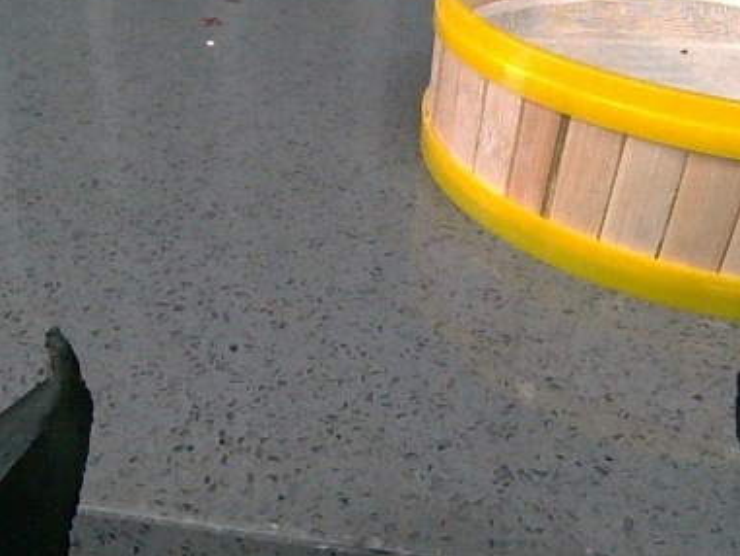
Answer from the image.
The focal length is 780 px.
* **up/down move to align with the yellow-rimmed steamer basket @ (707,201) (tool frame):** 3.3 cm down.
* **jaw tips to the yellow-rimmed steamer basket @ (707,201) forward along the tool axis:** 11.8 cm.
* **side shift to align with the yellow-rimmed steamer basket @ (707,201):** 9.7 cm right.
